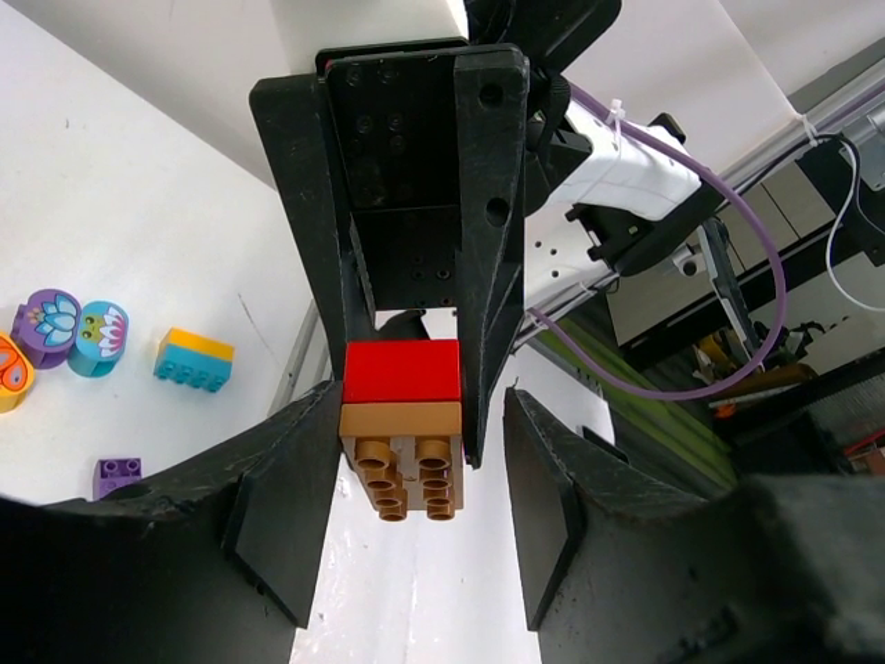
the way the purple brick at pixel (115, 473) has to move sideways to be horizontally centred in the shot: right.
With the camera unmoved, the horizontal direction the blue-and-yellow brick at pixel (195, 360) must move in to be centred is right.
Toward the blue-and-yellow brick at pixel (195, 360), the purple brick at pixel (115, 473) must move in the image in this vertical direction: up.
